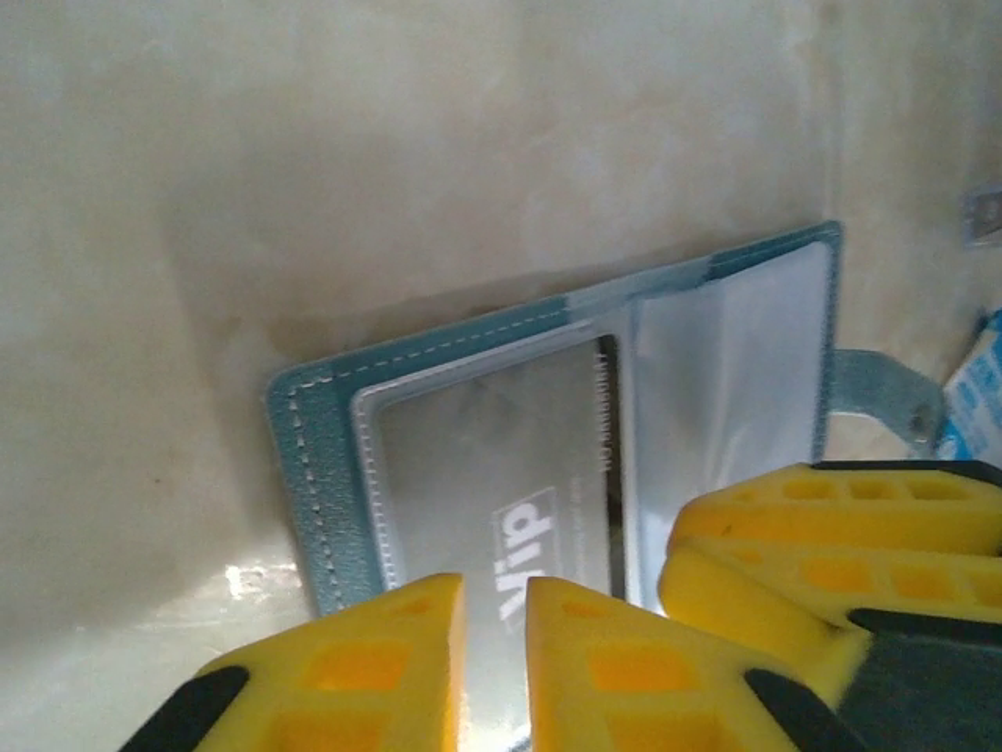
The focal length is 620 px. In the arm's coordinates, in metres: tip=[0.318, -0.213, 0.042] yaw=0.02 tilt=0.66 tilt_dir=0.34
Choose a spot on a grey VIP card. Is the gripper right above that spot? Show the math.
Grey VIP card: pixel (498, 462)
Where the gripper would land: (423, 545)
Error right in the picture ≈ 0.016 m
Error up in the picture ≈ 0.012 m
Picture right, in the arm's axes = (cos(yaw), sin(yaw)) = (cos(0.02), sin(0.02)) = (1.000, 0.020)
Picture up, in the arm's axes = (-sin(yaw), cos(yaw)) = (-0.020, 1.000)
Move = error right × picture right + error up × picture up = 0.016 × (1.000, 0.020) + 0.012 × (-0.020, 1.000) = (0.016, 0.012) m
New position = tip + move = (0.318, -0.213) + (0.016, 0.012) = (0.334, -0.201) m
Length of the move = √(0.016² + 0.012²) = 0.02000 m
Lined up (within 0.02 m)? 0.02000 ≥ 0.02, so no
